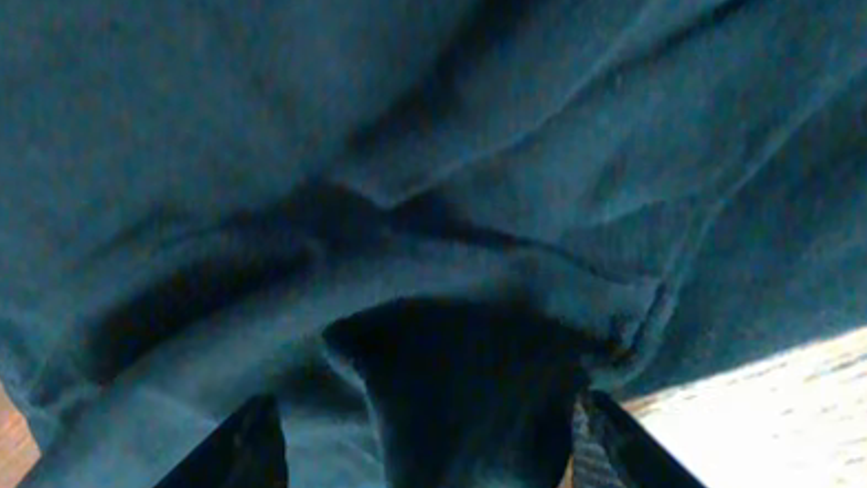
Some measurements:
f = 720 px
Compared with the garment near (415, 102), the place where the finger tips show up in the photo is lower.
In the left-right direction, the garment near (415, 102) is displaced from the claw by 0.2 cm left.
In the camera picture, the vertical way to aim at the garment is up.
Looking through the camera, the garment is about 10.5 cm away.
